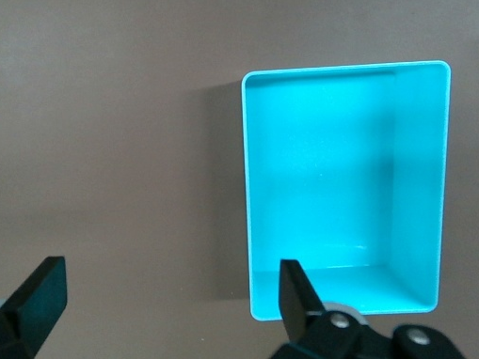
(1) How big a vertical shift, in the end effector's frame, aims the gripper at the teal bin at (344, 142), in millimeters? Answer in JSON. Count up as positive.
Solution: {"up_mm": 6}
(2) How far left/right must the TCP travel to sit in line with the teal bin at (344, 142), in millimeters? Answer in JSON. Count right as positive.
Solution: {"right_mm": 225}
(3) Along the gripper's forward direction, how far do the fingertips have left to the teal bin at (344, 142), in millimeters? Answer in JSON.
Solution: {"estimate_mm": 366}
